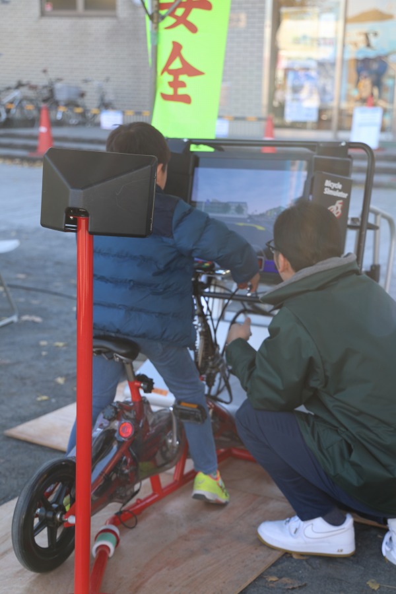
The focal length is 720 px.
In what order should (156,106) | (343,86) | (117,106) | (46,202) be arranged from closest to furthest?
(46,202) < (156,106) < (343,86) < (117,106)

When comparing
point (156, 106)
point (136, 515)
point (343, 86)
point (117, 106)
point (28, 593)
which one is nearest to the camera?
point (28, 593)

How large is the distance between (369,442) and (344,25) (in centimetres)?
1328

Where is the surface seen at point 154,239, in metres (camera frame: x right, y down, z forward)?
(-0.16, -0.21, 2.68)

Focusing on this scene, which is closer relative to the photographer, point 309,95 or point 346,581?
point 346,581

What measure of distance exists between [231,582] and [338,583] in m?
0.39

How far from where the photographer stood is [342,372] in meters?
2.46

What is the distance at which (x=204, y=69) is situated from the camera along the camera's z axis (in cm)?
399

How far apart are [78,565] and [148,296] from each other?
1008 mm

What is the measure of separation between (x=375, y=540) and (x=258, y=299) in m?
1.09

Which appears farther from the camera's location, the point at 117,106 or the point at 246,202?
the point at 117,106

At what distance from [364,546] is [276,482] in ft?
1.48

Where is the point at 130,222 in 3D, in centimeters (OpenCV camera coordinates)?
(-18, -20, 193)

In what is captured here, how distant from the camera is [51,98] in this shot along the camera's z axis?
58.1 feet

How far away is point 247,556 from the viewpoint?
9.05 ft

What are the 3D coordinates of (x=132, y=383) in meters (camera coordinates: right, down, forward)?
(-0.25, 0.34, 2.80)

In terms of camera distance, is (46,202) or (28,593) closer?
(46,202)

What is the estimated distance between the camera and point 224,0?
3.90 meters

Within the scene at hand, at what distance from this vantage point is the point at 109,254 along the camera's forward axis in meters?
2.72

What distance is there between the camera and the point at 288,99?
14.9 metres

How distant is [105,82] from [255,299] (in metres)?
15.6

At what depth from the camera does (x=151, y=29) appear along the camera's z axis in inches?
160

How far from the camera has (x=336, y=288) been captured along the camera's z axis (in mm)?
2541
